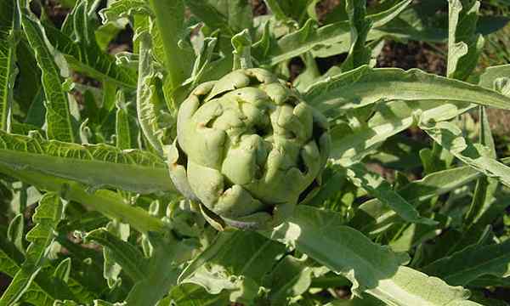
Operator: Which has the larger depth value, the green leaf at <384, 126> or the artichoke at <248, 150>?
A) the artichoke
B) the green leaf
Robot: B) the green leaf
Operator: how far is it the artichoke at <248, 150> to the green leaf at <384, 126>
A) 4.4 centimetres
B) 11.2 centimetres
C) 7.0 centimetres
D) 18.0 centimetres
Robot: D) 18.0 centimetres
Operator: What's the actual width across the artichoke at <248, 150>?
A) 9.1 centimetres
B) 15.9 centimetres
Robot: A) 9.1 centimetres
